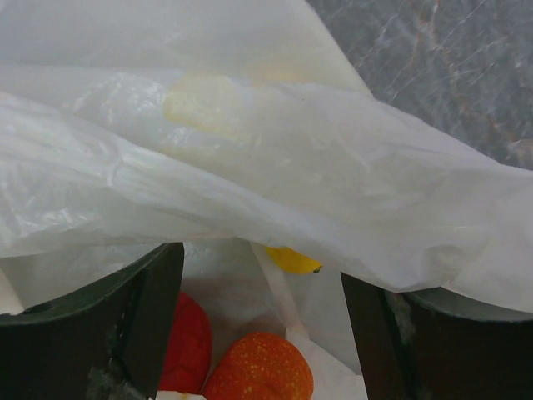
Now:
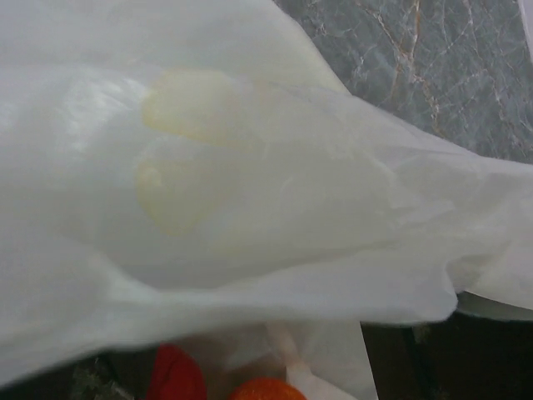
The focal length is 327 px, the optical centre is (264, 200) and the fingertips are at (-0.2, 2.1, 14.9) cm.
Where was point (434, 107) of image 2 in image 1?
[453, 73]
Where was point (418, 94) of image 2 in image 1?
[438, 61]
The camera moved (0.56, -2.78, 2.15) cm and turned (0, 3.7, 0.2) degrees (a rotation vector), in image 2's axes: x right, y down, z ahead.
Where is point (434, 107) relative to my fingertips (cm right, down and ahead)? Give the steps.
Same point in image 1: (453, 73)
Lens distortion: small
Corrected for the turn = (453, 73) rotated by (0, -3.7, -0.2) degrees = (425, 77)
Disparity in y = 77 - 107 = -30 px
Pixels from centre = 77 - 200 = -123 px
Depth = (focal length * move down - pixels from centre * move ahead) / disparity = (327 * (-2.78) - (-123) * 2.15) / (-30) = (-909.06 - (-264.45)) / (-30) = -644.61 / (-30) = 21.5 cm
Right of the camera = (x - centre x) * depth / focal length = (434 - 264) * 21.5 / 327 = 11.2 cm
Down from the camera = (y - centre y) * depth / focal length = (107 - 200) * 21.5 / 327 = -6.1 cm
From the fingertips = (right, down, depth) - fingertips = (11.2, -6.1, 21.5) - (-0.2, 2.1, 14.9) = (11.4, -8.2, 6.6) cm
Would closing now pinch that exact spot? no
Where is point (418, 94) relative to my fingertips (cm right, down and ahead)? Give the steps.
Same point in image 1: (438, 61)
Lens distortion: small
Corrected for the turn = (438, 61) rotated by (0, -3.7, -0.2) degrees = (411, 65)
Disparity in y = 65 - 94 = -29 px
Pixels from centre = 65 - 200 = -135 px
Depth = (focal length * move down - pixels from centre * move ahead) / disparity = (327 * (-2.78) - (-135) * 2.15) / (-29) = (-909.06 - (-290.25)) / (-29) = -618.81 / (-29) = 21.3 cm
Right of the camera = (x - centre x) * depth / focal length = (418 - 264) * 21.3 / 327 = 10.0 cm
Down from the camera = (y - centre y) * depth / focal length = (94 - 200) * 21.3 / 327 = -6.9 cm
From the fingertips = (right, down, depth) - fingertips = (10.0, -6.9, 21.3) - (-0.2, 2.1, 14.9) = (10.2, -9.0, 6.4) cm
Would closing now pinch that exact spot? no
